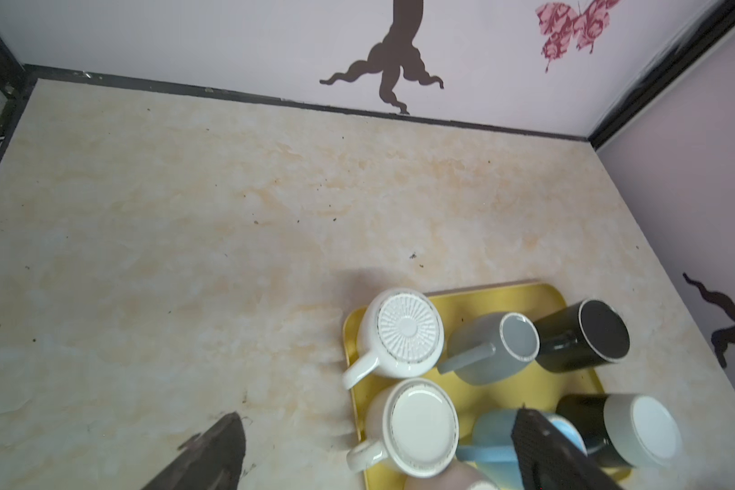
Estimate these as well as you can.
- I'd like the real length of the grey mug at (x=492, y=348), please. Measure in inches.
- A ruler laid along the grey mug at (x=492, y=348) would read about 4.8 inches.
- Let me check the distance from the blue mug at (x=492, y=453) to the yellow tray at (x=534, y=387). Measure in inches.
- The real-world distance between the blue mug at (x=492, y=453) and the yellow tray at (x=534, y=387) is approximately 6.3 inches.
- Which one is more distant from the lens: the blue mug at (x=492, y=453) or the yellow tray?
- Of the blue mug at (x=492, y=453) and the yellow tray, the one with the larger depth is the yellow tray.
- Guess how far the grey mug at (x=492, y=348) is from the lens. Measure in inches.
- The grey mug at (x=492, y=348) appears at a camera distance of 13.6 inches.
